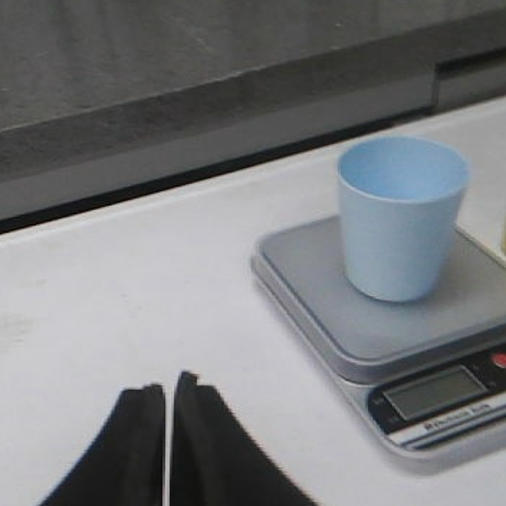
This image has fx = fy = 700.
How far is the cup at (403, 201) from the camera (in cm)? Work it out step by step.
True size ≈ 10.2 cm
Endpoints: (403, 137), (403, 301)
Apparent size = 301 − 137 = 164 px
Depth = focal length × true size / apparent size = 700 × 10.2 / 164 = 43.5 cm
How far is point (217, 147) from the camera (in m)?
0.654
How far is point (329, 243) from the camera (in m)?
0.505
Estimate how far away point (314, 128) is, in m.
0.681
